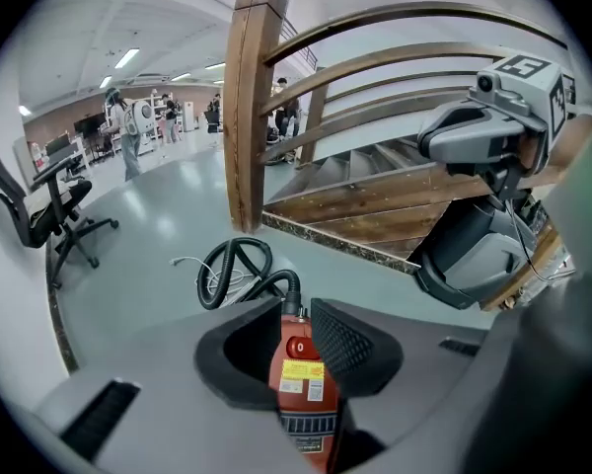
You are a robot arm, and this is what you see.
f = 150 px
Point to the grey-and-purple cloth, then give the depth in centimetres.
The camera can't see the grey-and-purple cloth from here.

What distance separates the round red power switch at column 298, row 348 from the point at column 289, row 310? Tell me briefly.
Roughly 19.1 cm.

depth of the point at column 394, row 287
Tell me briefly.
Around 77.5 cm.

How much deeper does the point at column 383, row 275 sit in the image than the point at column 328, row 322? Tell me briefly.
The gap is 74.1 cm.

